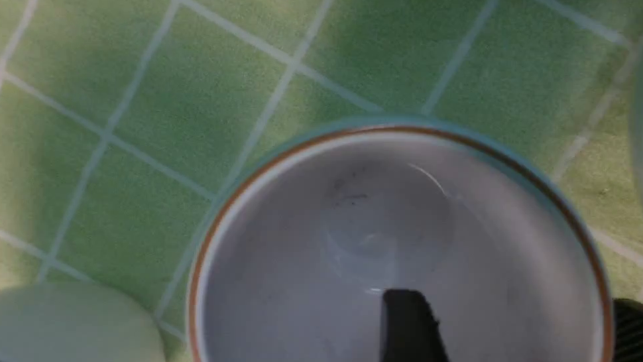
> What's the range from the camera to the spot at (38, 91)?
18.3 centimeters
> Find any cup and give the pixel.
(329, 231)
> depth of the spot at (412, 242)
16.2 centimeters
